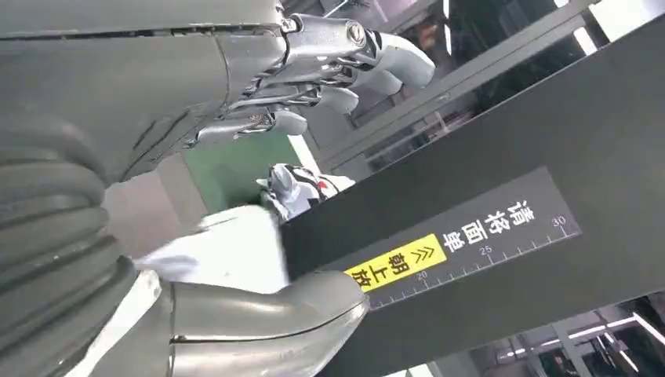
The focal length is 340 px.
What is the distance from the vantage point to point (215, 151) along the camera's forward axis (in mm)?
461

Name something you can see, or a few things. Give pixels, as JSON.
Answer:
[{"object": "parcel", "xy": [228, 251]}, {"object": "column", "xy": [486, 228]}]

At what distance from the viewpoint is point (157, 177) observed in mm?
340
